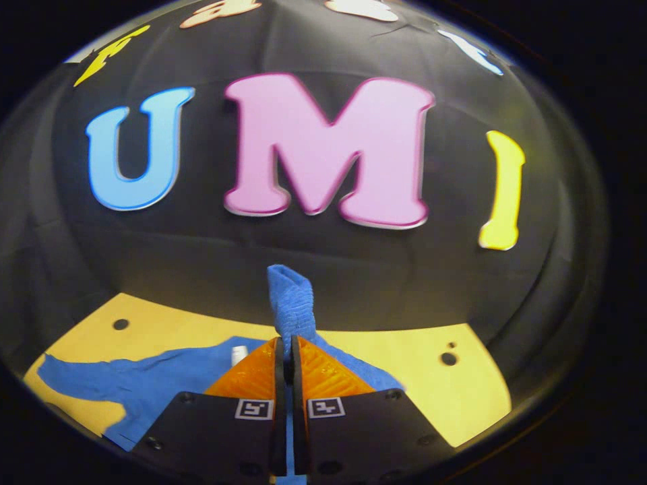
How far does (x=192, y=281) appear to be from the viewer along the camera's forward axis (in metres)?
0.429

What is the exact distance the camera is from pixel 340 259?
1.341 ft

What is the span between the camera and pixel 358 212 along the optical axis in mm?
365

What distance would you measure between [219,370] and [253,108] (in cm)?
53.2

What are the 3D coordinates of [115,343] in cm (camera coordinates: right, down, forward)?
(-46.2, 26.9, 26.6)

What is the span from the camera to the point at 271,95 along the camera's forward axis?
272mm

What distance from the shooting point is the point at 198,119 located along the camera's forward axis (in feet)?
0.924

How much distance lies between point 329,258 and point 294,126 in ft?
0.888

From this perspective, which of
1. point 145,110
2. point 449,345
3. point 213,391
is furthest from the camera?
point 449,345

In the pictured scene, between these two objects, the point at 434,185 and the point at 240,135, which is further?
the point at 434,185

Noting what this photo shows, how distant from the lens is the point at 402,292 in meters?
0.454

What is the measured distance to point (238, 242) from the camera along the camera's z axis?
0.388 metres

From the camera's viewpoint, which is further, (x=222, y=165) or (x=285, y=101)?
(x=222, y=165)

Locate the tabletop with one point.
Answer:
[458,394]

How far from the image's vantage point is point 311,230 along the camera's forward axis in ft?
1.249

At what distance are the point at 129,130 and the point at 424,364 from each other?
88.4 centimetres

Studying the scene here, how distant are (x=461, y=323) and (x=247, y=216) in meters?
0.693

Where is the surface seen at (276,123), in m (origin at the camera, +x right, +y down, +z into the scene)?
(-0.066, -0.218, 0.295)
